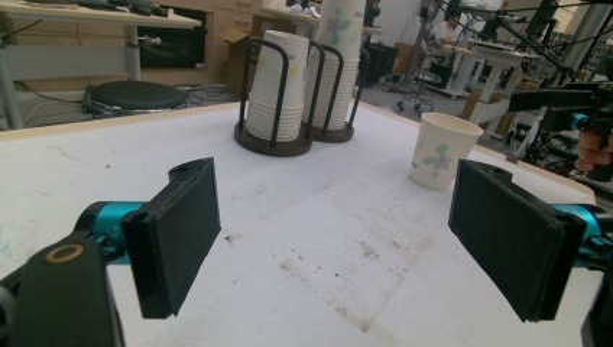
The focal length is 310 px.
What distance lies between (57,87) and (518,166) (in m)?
2.47

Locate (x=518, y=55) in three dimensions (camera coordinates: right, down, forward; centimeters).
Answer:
(116.3, -64.9, 171.2)

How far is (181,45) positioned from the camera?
104.31 inches

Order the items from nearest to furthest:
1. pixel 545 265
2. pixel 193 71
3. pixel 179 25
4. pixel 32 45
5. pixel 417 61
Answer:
pixel 545 265 < pixel 179 25 < pixel 32 45 < pixel 193 71 < pixel 417 61

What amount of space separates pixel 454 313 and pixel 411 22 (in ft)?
15.39

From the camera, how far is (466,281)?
255 millimetres

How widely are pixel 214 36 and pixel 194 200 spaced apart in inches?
121.44

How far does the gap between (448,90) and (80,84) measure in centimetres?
410.7

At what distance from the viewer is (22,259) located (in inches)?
7.73

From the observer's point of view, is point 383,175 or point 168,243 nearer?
point 168,243

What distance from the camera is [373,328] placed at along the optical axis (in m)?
0.20

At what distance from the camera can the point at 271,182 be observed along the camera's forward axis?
336 millimetres

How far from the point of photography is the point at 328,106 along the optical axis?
0.45 metres

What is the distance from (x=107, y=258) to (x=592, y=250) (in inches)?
4.28

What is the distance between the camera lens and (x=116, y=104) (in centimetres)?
101.6

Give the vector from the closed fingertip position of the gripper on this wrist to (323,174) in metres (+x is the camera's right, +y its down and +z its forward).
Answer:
(0.010, -0.007, 0.262)

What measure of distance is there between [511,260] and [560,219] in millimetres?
16

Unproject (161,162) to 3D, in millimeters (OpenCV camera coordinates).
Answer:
(-154, -11, 330)

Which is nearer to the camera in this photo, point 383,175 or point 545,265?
point 545,265

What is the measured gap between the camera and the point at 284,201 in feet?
1.01

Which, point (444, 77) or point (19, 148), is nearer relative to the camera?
point (19, 148)

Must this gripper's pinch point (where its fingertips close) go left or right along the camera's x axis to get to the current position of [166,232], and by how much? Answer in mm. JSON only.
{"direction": "left", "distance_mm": 41}

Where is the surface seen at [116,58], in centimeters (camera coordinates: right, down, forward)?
(-112.7, -68.1, 184.3)

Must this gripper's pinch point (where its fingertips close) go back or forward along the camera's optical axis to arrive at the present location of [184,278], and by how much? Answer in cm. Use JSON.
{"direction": "back", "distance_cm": 3.5}

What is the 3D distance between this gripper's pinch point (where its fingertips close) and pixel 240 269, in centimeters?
13.7

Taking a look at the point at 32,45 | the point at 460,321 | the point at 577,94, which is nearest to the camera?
the point at 460,321

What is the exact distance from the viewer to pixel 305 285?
22.0cm
